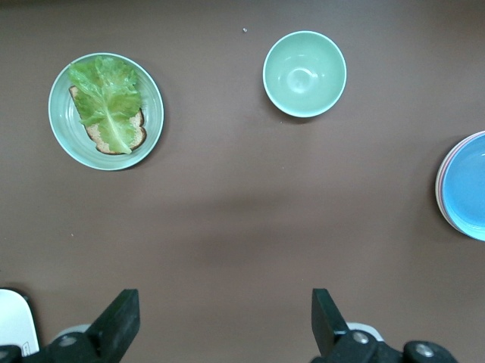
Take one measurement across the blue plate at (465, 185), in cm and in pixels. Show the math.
Physical size ≈ 15.8 cm
Opposite edges: (463, 145), (463, 232)
Size in the image = 232 − 145 = 87 px
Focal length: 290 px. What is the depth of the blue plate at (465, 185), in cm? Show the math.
Depth = focal length × physical size ÷ size in the image = 290 × 15.8 ÷ 87 = 52.7 cm
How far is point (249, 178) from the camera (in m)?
0.541
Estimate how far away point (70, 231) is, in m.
0.554
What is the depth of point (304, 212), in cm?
54.9
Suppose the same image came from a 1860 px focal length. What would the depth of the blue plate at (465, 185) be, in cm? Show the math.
Depth = focal length × physical size ÷ size in the image = 1860 × 15.8 ÷ 87 = 337.8 cm
